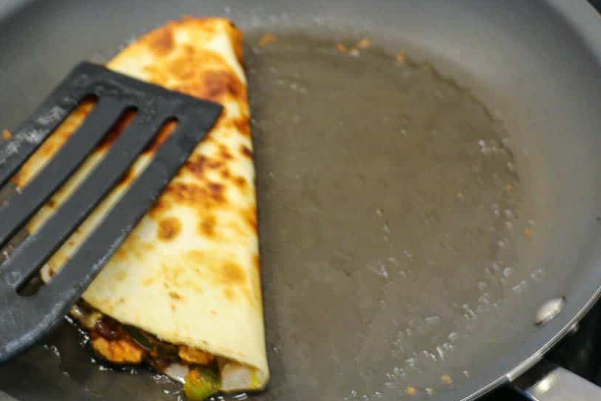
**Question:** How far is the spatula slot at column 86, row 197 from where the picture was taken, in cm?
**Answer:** 50.5 centimeters

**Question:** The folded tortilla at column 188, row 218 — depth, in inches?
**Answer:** 20.5 inches

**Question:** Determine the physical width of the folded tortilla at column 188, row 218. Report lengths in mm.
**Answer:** 92 millimeters

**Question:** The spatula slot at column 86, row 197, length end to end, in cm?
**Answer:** 9.1 centimeters

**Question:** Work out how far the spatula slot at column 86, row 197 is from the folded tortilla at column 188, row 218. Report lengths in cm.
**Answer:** 4.5 centimeters

